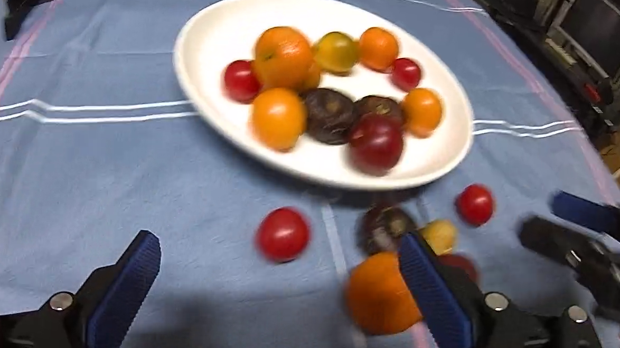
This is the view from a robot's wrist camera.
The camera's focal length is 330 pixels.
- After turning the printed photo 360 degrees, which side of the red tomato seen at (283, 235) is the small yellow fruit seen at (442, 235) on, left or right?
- right
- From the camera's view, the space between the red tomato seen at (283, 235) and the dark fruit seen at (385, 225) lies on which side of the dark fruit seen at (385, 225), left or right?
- left
